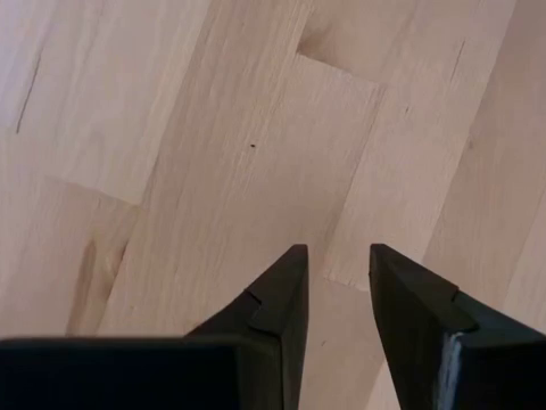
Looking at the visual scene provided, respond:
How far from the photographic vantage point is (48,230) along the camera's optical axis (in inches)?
7.52

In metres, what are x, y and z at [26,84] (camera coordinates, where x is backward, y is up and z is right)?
(-0.189, 0.059, -0.119)

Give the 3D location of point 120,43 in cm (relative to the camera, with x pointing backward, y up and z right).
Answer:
(-18.5, 7.8, -7.4)

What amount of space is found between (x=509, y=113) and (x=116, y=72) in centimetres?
19.5

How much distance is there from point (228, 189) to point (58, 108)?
9.2 cm

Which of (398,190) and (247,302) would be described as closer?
(247,302)

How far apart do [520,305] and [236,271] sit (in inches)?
5.74

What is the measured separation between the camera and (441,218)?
17.8 cm

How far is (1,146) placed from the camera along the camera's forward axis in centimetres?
19.1

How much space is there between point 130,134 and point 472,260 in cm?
18.2

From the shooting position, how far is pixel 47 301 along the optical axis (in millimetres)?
193

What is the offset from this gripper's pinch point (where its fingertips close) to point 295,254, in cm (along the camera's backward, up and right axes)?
(1.2, 0.5, -1.4)

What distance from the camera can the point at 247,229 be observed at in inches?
7.26

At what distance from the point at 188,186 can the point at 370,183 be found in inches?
3.54

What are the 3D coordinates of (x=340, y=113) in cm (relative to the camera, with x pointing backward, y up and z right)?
(-17.9, 4.5, 3.4)

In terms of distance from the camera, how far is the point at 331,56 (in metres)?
0.178

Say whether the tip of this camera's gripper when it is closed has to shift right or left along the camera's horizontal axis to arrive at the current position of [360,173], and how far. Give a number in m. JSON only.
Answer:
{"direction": "right", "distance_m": 0.024}

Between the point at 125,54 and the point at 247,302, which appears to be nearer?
the point at 247,302

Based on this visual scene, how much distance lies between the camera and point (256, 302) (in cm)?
7.0

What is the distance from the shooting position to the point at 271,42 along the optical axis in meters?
0.180

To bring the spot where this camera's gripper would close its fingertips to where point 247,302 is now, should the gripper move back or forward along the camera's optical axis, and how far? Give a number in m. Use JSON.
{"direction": "back", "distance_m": 0.037}

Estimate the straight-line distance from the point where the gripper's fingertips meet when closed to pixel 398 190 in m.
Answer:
0.087

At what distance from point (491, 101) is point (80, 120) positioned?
0.204m

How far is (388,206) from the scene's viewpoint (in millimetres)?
179

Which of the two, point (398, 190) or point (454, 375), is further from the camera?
point (398, 190)
